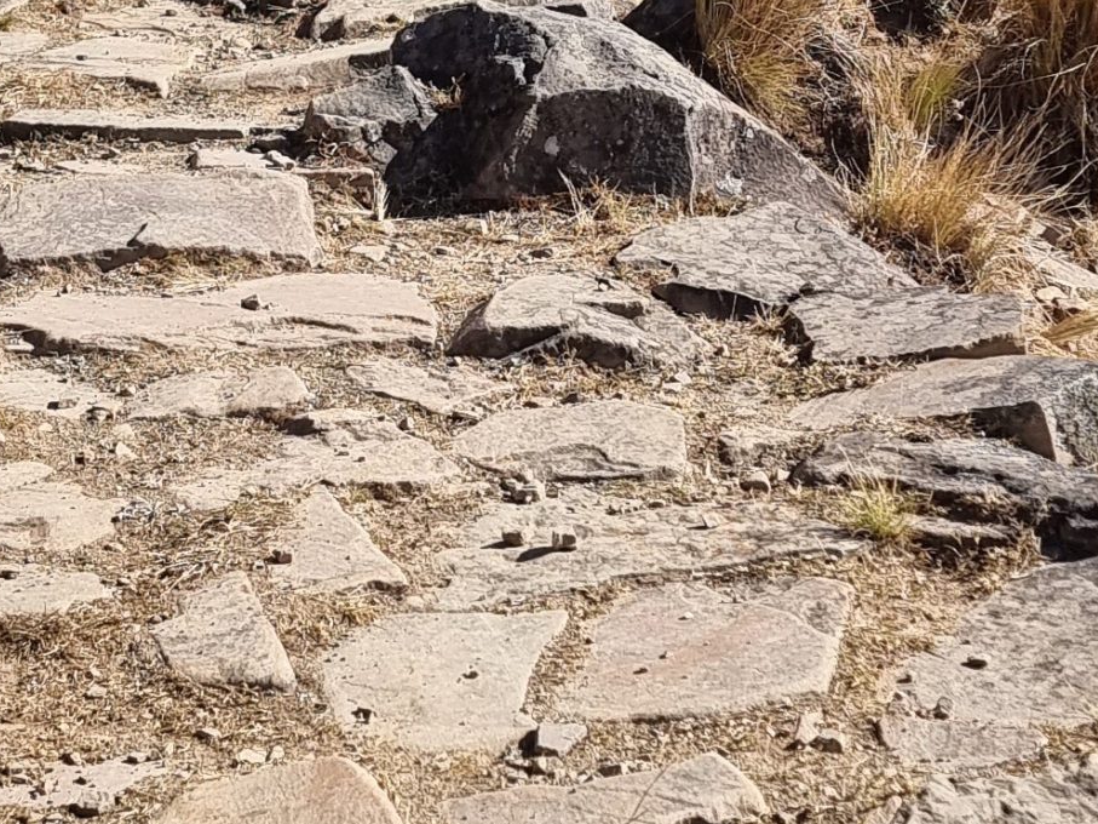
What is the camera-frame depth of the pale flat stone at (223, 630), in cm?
270.5
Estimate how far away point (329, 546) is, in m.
2.967
